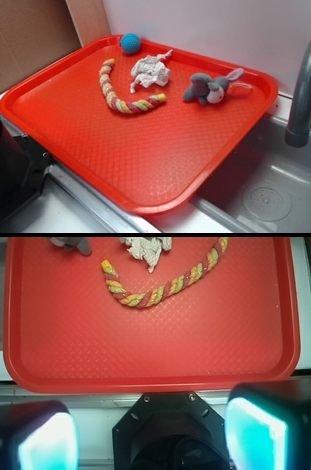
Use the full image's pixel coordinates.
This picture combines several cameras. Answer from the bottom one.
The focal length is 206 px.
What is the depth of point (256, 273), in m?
0.288
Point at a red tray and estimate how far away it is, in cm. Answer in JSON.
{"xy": [152, 357], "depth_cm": 28.0}
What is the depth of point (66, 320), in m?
0.281
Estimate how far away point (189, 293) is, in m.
0.285
